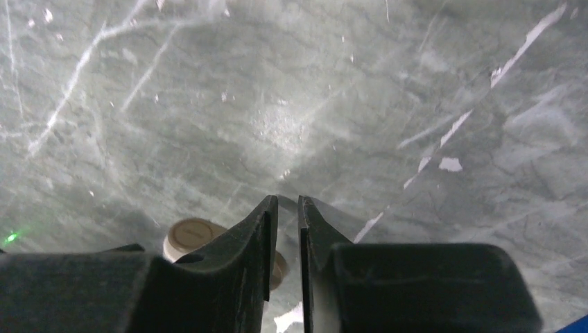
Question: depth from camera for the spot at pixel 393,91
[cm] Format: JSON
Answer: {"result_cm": 12}

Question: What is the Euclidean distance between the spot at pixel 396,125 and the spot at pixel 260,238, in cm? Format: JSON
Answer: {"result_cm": 7}

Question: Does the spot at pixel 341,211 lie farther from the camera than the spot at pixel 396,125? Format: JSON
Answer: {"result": true}

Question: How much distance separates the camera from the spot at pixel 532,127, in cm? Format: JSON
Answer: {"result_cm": 11}

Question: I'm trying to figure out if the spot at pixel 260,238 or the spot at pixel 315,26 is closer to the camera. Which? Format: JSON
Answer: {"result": "spot at pixel 260,238"}

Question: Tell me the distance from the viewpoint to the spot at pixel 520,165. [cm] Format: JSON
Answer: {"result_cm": 12}

